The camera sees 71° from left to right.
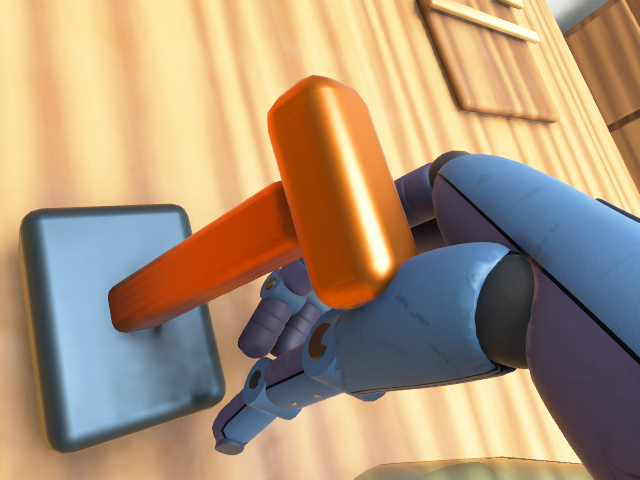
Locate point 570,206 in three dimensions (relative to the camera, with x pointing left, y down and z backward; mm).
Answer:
(-49, -7, -87)

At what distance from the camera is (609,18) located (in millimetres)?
1291

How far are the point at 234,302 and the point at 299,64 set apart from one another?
0.661 feet

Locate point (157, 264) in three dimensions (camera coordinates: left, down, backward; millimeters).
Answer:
(56, 8, -154)

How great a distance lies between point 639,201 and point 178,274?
2.361ft

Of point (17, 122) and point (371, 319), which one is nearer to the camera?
point (371, 319)

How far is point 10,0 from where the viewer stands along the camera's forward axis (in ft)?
0.786

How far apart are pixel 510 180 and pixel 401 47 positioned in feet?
1.256

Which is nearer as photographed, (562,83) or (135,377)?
(135,377)

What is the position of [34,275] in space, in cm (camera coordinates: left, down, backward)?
(10.7, 1.3, -16.8)

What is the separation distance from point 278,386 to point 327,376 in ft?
0.092

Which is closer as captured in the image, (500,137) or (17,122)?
(17,122)

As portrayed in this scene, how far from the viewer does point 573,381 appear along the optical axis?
2.65 inches

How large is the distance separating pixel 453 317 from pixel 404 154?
1.022 ft

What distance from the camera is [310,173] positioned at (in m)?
0.107

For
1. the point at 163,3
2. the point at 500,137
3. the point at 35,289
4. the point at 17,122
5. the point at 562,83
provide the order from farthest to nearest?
1. the point at 562,83
2. the point at 500,137
3. the point at 163,3
4. the point at 17,122
5. the point at 35,289

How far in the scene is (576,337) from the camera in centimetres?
6.8

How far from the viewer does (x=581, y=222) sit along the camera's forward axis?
0.268 feet

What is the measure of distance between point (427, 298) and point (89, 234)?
147mm

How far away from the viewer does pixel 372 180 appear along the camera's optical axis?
10.6cm

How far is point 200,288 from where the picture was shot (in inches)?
5.55

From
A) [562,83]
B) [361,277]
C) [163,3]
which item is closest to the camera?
[361,277]

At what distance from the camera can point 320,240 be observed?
105 millimetres
